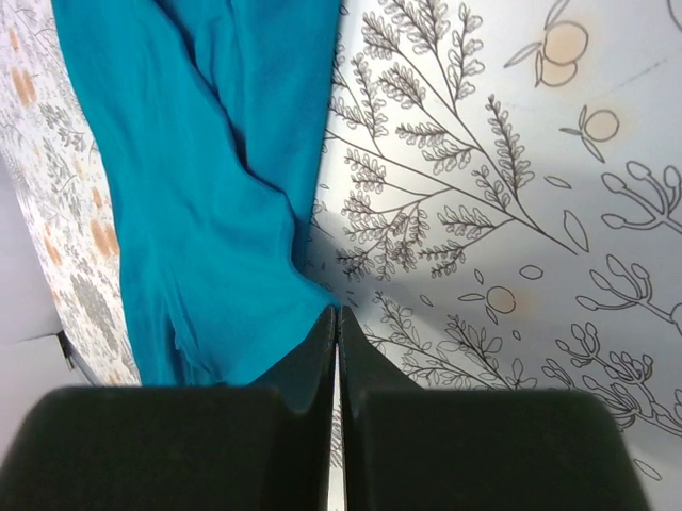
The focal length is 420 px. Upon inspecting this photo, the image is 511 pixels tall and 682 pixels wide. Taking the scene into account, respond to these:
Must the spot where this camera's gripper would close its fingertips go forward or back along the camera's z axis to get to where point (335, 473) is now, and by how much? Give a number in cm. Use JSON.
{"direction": "back", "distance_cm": 6.0}

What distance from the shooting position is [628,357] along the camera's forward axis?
10.7 centimetres

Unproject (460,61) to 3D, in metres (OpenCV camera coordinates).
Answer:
(0.032, -0.053, 0.111)

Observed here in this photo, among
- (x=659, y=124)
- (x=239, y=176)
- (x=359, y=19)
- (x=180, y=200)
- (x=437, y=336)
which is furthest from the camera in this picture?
(x=180, y=200)

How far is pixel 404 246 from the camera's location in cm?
14.5

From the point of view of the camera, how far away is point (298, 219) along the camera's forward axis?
0.17 meters

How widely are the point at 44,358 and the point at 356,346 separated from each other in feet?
3.02

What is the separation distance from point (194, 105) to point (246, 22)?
6.2 centimetres

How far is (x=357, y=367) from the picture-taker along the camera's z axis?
0.09 metres

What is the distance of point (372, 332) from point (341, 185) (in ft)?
0.20

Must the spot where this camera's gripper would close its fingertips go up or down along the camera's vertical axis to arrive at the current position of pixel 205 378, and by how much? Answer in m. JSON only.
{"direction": "down", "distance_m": 0.065}

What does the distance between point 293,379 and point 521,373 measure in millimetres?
82

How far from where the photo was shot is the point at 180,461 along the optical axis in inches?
1.22

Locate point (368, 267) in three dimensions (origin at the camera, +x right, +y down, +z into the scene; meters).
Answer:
(0.010, 0.003, 0.162)

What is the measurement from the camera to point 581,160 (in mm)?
99

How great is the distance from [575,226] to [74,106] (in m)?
0.37

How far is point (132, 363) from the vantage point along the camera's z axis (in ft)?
1.58

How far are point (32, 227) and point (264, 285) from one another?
2.051 feet

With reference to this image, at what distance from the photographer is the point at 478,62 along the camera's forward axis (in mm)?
108

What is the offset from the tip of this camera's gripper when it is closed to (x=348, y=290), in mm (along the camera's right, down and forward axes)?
(5, -7, 24)

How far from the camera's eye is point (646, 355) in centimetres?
10.4

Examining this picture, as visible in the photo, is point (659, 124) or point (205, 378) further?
point (205, 378)

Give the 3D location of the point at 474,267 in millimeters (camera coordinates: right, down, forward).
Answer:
(41, 2, 129)

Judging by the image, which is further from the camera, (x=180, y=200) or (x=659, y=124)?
(x=180, y=200)

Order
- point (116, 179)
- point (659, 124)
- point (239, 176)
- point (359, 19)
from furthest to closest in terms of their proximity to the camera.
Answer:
point (116, 179) → point (239, 176) → point (359, 19) → point (659, 124)

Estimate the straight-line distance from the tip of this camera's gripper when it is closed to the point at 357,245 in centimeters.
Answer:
2.9

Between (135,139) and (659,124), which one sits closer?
(659,124)
